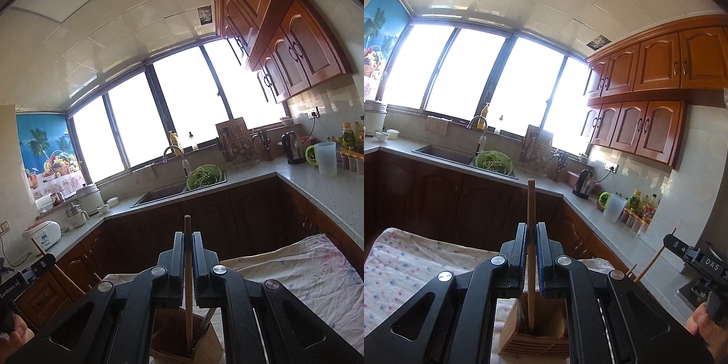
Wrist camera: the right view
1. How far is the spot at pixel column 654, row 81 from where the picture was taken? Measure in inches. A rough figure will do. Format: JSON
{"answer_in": 32}
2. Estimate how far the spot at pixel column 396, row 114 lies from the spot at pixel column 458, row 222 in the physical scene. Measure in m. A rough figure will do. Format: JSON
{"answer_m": 1.28}
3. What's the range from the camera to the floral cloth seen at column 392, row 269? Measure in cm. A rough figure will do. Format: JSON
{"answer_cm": 23}
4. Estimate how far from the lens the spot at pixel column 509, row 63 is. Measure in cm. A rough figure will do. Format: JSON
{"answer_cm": 151}
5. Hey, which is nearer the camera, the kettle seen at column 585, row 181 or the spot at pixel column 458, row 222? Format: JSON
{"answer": "spot at pixel column 458, row 222"}
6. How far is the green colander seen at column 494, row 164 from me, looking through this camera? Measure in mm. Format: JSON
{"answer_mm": 1294}
